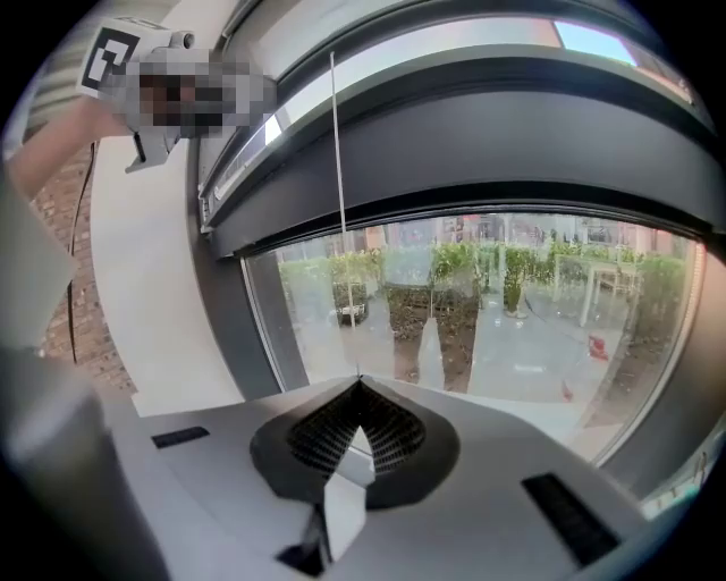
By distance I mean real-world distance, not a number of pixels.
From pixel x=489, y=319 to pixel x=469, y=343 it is 1.8 in.
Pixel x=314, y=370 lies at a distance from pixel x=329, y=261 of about 12.3 in.
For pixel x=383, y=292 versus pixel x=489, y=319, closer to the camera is pixel x=489, y=319.
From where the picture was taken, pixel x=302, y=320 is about 15.4 in away.
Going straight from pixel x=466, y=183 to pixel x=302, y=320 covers 15.5 in.
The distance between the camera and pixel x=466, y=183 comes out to 3.2 in.
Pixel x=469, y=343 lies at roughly 8.6 in from the camera.
